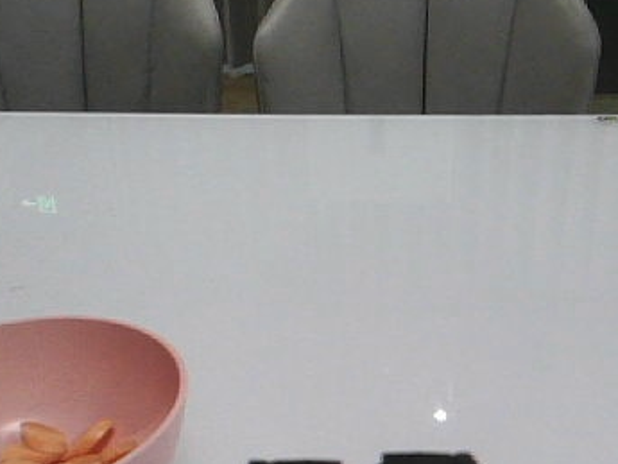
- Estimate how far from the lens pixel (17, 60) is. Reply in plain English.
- The z-distance from the camera to pixel (17, 60) is 54.8in.
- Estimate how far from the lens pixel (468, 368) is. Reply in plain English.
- The z-distance from the camera to pixel (468, 368) is 18.3in.
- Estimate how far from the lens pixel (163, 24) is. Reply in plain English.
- The z-distance from the camera to pixel (163, 24) is 52.0in.
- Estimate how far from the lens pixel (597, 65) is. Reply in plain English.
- The z-distance from the camera to pixel (597, 65) is 45.8in.
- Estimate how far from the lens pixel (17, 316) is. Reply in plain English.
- The z-distance from the camera to pixel (17, 316) is 21.0in.
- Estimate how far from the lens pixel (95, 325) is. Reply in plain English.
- The z-distance from the camera to pixel (95, 325) is 15.7in.
